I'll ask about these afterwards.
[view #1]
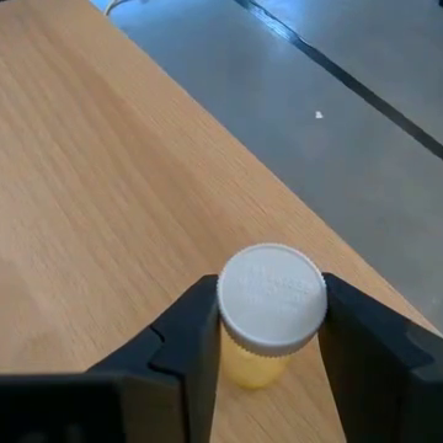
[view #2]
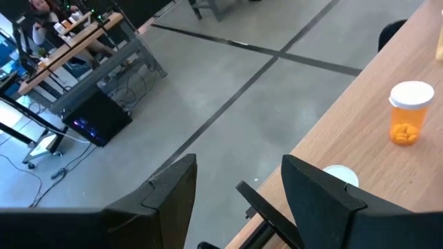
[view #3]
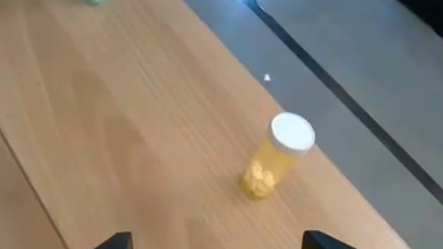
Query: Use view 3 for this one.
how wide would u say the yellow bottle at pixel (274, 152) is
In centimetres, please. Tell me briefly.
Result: Side to side, the width of the yellow bottle at pixel (274, 152) is about 2.3cm.
